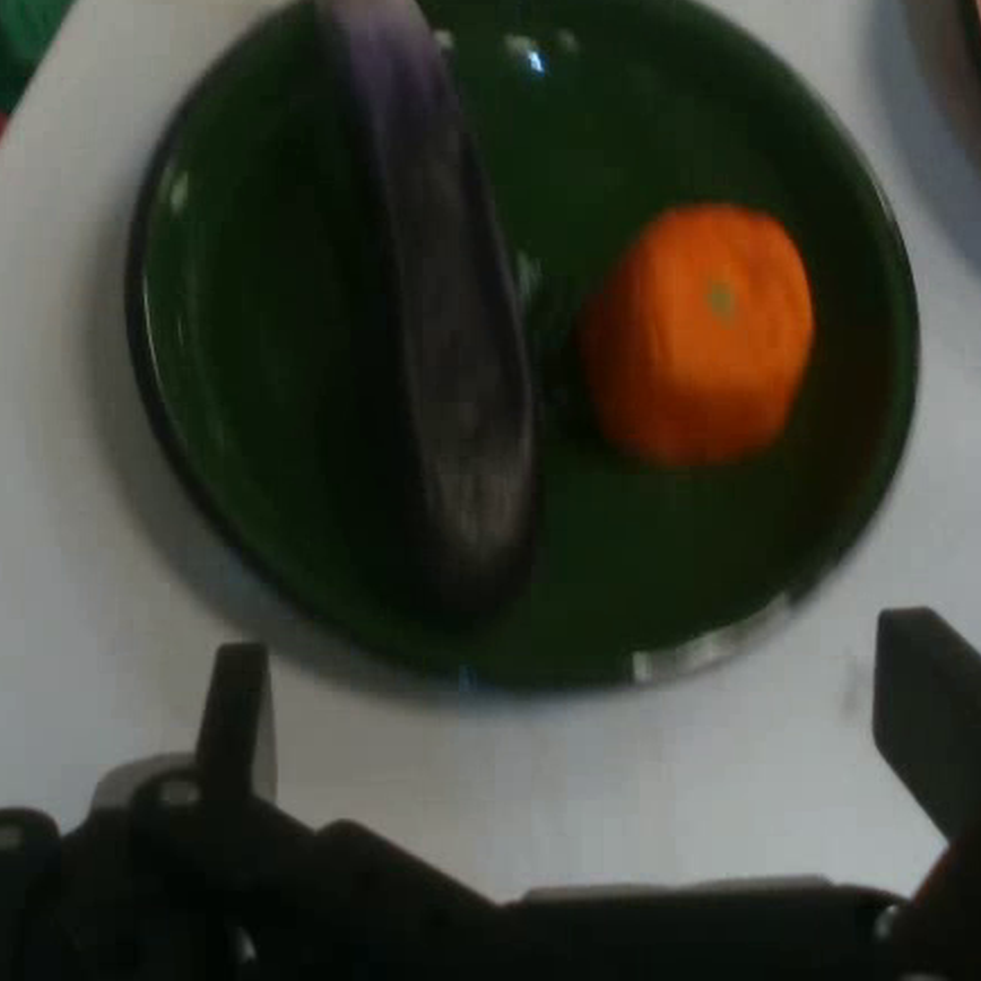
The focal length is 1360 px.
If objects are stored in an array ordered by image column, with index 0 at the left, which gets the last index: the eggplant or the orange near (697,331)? the orange
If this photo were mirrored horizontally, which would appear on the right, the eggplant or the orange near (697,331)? the eggplant
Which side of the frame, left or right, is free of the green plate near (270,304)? right
